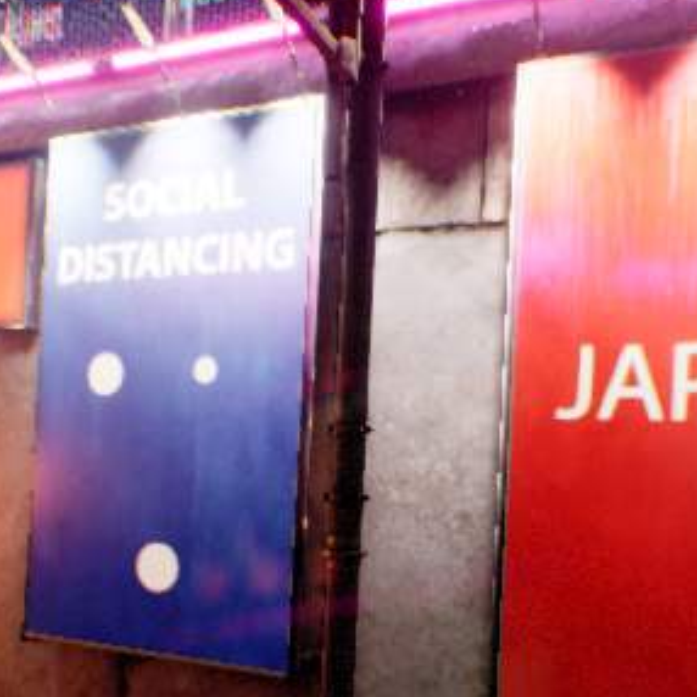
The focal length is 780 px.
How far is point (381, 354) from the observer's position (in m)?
6.42

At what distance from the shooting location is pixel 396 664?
231 inches

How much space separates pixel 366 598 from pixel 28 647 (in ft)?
12.1

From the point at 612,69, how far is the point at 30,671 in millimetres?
7225

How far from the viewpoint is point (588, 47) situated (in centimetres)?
595

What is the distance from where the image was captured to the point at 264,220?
20.7 feet

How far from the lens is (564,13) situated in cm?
610

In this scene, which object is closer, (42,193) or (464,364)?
(464,364)

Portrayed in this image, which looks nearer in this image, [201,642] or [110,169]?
[201,642]

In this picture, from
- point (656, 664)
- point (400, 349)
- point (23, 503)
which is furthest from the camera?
point (23, 503)

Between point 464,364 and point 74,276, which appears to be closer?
point 464,364

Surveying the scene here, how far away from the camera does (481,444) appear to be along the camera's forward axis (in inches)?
234

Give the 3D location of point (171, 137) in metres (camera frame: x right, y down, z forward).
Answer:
(-1.43, -1.66, 6.81)

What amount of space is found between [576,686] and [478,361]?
250 cm

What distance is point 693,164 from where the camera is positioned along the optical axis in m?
5.03

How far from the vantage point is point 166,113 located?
295 inches

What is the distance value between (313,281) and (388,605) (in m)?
2.60

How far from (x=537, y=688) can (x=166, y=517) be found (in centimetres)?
317

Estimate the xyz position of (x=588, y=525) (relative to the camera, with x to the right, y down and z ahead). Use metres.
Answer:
(1.55, 1.16, 4.86)

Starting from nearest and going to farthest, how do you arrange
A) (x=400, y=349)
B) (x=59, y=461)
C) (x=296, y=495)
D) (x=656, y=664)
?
(x=656, y=664)
(x=296, y=495)
(x=400, y=349)
(x=59, y=461)

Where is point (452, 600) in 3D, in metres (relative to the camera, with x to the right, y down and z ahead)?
(0.81, 1.97, 5.79)

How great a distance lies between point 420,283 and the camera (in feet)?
20.9

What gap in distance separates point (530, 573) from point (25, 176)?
629 cm
